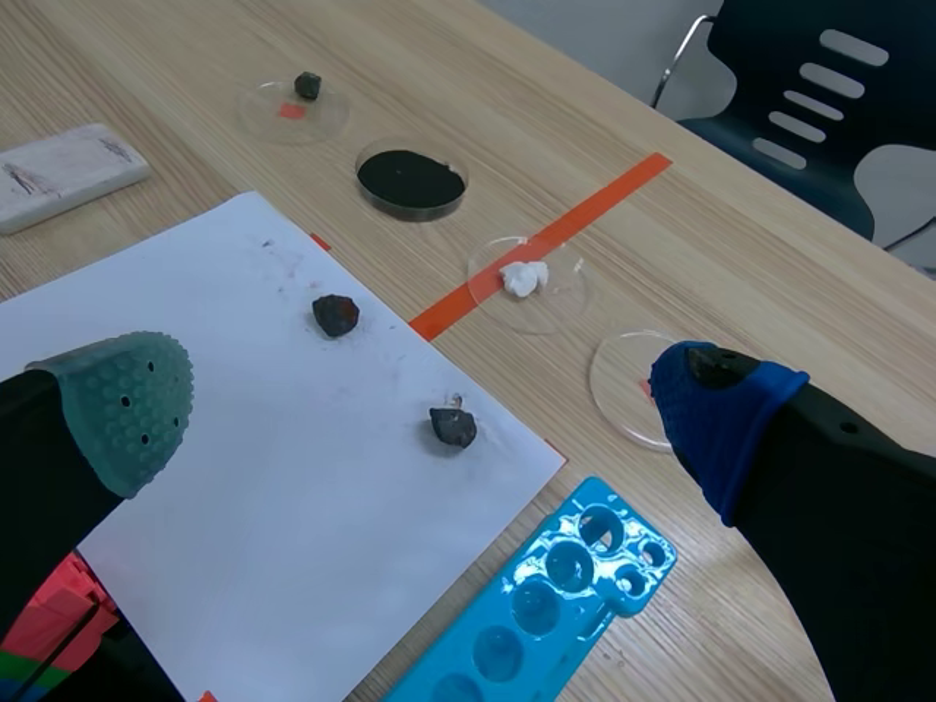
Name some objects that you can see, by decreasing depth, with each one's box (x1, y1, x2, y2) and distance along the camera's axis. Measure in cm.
black chair: [651, 0, 936, 240]; 99.3 cm
dark rock: [294, 72, 322, 101]; 48.8 cm
clear petri dish: [238, 80, 350, 145]; 47.7 cm
petri dish with black powder: [355, 137, 468, 222]; 45.4 cm
clear petri dish: [467, 237, 589, 335]; 41.0 cm
white cotton ball: [500, 262, 548, 298]; 39.8 cm
clear petri dish: [589, 331, 676, 452]; 38.7 cm
white rectangular block: [0, 124, 151, 234]; 37.4 cm
dark rock: [312, 295, 360, 338]; 35.3 cm
dark rock: [430, 408, 477, 449]; 32.0 cm
white paper sheet: [0, 193, 563, 702]; 31.0 cm

